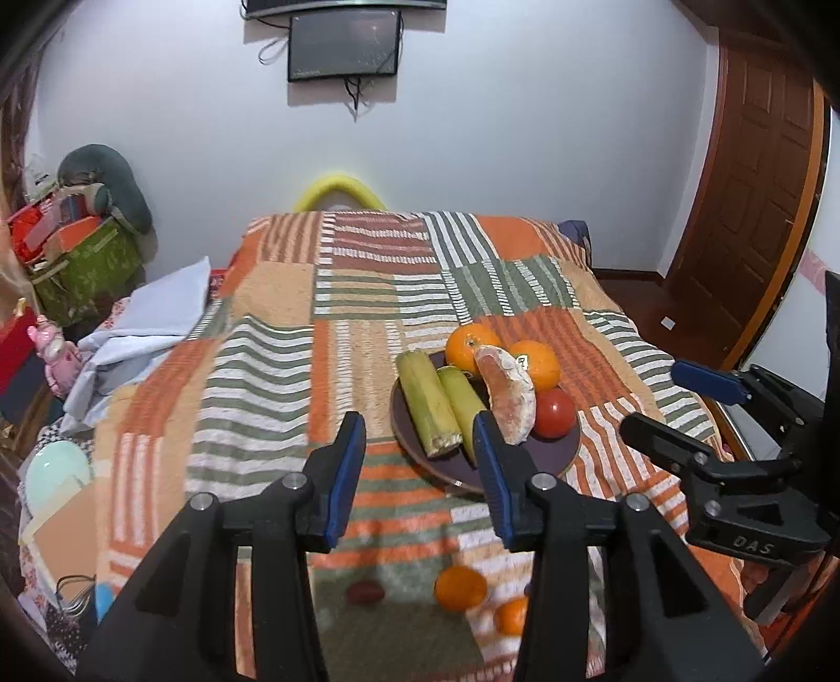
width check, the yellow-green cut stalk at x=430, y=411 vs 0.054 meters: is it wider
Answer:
Nope.
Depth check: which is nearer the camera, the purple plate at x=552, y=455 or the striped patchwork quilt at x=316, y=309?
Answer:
The purple plate is closest.
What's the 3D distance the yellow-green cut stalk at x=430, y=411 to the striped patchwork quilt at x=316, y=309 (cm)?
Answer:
I'd say 24.2 centimeters.
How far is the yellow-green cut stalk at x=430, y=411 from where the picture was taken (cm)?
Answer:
26.1 centimeters or so.
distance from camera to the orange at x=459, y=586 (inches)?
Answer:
6.7 inches, roughly.
